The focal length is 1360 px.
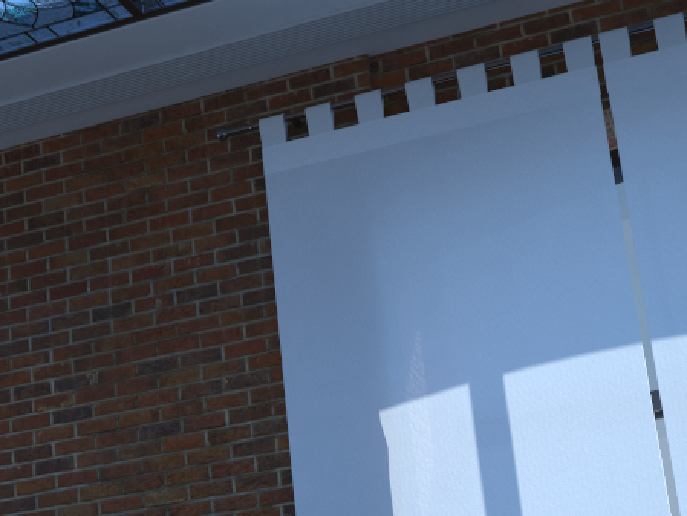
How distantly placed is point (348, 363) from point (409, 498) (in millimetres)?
561

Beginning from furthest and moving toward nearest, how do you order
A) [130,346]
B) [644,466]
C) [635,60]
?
[130,346] → [635,60] → [644,466]

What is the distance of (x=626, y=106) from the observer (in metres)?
4.95

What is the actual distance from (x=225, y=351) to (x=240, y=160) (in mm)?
793

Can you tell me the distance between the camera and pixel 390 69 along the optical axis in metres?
5.43

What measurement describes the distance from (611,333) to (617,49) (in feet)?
3.48

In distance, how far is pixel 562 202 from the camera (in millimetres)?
4914

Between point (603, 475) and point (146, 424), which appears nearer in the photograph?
point (603, 475)

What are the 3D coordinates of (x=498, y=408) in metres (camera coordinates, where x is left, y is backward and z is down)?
(-0.54, -4.75, 0.53)

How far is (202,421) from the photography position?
518cm

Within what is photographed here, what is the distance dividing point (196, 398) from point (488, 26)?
183 cm

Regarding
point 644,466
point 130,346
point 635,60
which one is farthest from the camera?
point 130,346

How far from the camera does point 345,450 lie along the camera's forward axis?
4.88 meters

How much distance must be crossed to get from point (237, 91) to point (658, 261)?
1.88 meters

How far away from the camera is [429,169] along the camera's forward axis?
5.12m

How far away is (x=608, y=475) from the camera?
4554 mm

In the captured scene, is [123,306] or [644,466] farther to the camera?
[123,306]

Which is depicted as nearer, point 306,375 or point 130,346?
point 306,375

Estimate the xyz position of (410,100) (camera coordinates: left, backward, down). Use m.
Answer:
(-0.25, -5.23, -0.59)

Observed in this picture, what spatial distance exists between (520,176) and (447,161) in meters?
0.29

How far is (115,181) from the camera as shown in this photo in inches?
222

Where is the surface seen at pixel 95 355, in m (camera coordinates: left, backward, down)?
(1.00, -5.43, 0.39)

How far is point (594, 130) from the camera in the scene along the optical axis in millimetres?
4960
